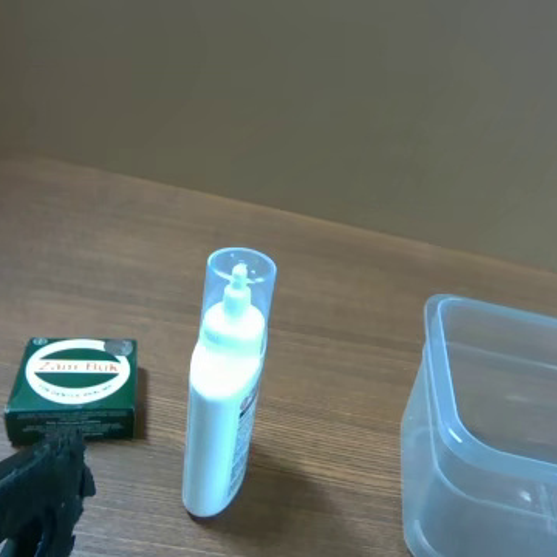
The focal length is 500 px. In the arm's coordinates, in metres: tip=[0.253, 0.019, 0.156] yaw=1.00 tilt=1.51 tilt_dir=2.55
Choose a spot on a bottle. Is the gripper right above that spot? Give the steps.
Bottle: at (228, 355)
Where the gripper would land: below the picture
Error right in the picture ≈ -0.028 m
Error up in the picture ≈ 0.102 m
Picture right, in the arm's axes = (cos(yaw), sin(yaw)) = (cos(1.00), sin(1.00)) = (0.540, 0.841)
Picture up, in the arm's axes = (-sin(yaw), cos(yaw)) = (-0.841, 0.540)
Move = error right × picture right + error up × picture up = -0.028 × (0.540, 0.841) + 0.102 × (-0.841, 0.540) = (-0.101, 0.032) m
New position = tip + move = (0.253, 0.019) + (-0.101, 0.032) = (0.152, 0.051) m
Length of the move = √((-0.101)² + 0.032²) = 0.106 m
Lined up (within 0.02 m)? 0.106 ≥ 0.02, so no
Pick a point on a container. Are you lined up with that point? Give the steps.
Container: at (531, 378)
Where the gripper would land: below the picture
Error right in the picture ≈ 0.161 m
Error up in the picture ≈ 0.188 m
Picture right, in the arm's axes = (cos(yaw), sin(yaw)) = (cos(1.00), sin(1.00)) = (0.540, 0.841)
Picture up, in the arm's axes = (-sin(yaw), cos(yaw)) = (-0.841, 0.540)
Move = error right × picture right + error up × picture up = 0.161 × (0.540, 0.841) + 0.188 × (-0.841, 0.540) = (-0.071, 0.237) m
New position = tip + move = (0.253, 0.019) + (-0.071, 0.237) = (0.182, 0.256) m
Length of the move = √((-0.071)² + 0.237²) = 0.247 m
Lined up (within 0.02 m)? 0.247 ≥ 0.02, so no
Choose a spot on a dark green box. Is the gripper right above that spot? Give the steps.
Dark green box: at (73, 393)
Where the gripper would land: below the picture
Error right in the picture ≈ -0.112 m
Error up in the picture ≈ 0.142 m
Picture right, in the arm's axes = (cos(yaw), sin(yaw)) = (cos(1.00), sin(1.00)) = (0.540, 0.841)
Picture up, in the arm's axes = (-sin(yaw), cos(yaw)) = (-0.841, 0.540)
Move = error right × picture right + error up × picture up = -0.112 × (0.540, 0.841) + 0.142 × (-0.841, 0.540) = (-0.180, -0.018) m
New position = tip + move = (0.253, 0.019) + (-0.180, -0.018) = (0.073, 0.001) m
Length of the move = √((-0.180)² + (-0.018)²) = 0.181 m
Lined up (within 0.02 m)? 0.181 ≥ 0.02, so no
